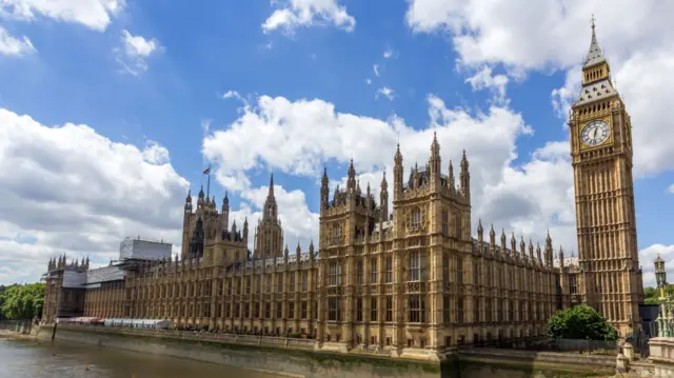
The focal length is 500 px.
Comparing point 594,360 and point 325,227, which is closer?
point 594,360

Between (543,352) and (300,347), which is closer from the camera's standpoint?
(543,352)

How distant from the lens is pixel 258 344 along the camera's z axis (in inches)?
3059

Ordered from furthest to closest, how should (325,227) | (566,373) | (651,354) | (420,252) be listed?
(325,227) → (420,252) → (566,373) → (651,354)

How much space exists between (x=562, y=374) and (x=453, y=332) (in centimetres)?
1390

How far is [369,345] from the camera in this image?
65.2 m

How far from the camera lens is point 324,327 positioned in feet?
235

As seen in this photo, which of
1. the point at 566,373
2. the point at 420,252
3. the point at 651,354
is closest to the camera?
the point at 651,354

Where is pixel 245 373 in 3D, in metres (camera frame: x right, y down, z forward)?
(-13.71, 27.74, 74.94)

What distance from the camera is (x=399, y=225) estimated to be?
65312 mm

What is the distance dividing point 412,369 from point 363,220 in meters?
23.2

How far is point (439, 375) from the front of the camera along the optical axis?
5516 cm

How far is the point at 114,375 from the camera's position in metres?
75.9

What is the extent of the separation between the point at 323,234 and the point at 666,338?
4539 cm

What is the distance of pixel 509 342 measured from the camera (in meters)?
73.4

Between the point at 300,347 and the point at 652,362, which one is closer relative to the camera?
the point at 652,362

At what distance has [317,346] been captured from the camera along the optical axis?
69875 millimetres

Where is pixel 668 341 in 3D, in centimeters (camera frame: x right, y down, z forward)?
(2713, 1251, 4078)

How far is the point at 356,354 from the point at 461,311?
48.3 ft

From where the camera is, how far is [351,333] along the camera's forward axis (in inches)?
2667

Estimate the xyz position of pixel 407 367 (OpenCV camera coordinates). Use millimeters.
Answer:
(8188, 20932, 58219)

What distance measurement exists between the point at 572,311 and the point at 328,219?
37.0m

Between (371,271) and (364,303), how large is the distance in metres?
4.43
